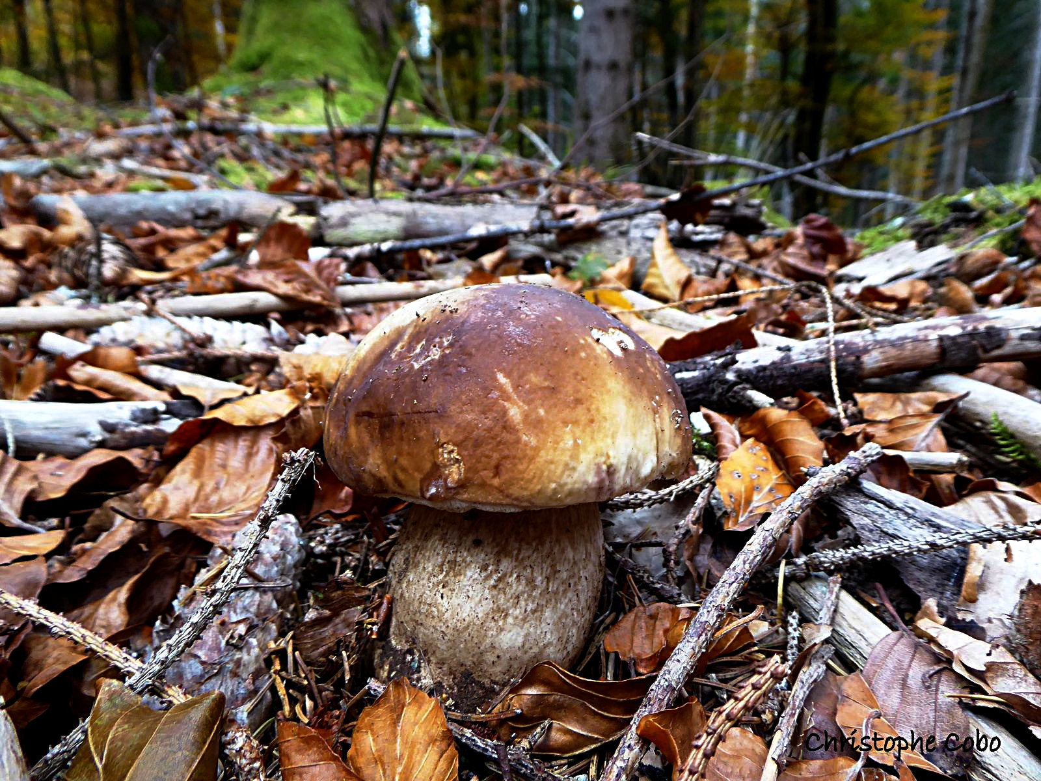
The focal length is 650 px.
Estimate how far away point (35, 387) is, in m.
0.276
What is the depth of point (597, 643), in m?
0.210
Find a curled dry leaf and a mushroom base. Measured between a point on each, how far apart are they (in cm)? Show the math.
Curled dry leaf: pixel (570, 709), depth ≈ 18.5 cm
Mushroom base: pixel (494, 593), depth ≈ 19.6 cm
Gap across the image ≈ 3.7 cm
Depth gap = 19.6 − 18.5 = 1.1 cm
Straight-line distance = √(gap across the image² + depth gap²) = √(3.7² + 1.1²) = 3.9 cm
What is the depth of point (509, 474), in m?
0.169
